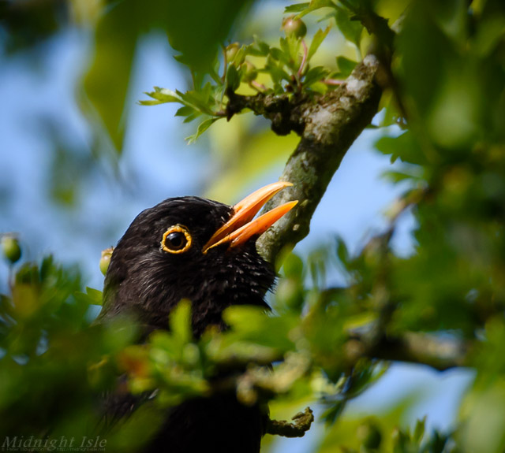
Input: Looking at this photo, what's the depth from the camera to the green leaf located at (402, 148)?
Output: 336 millimetres
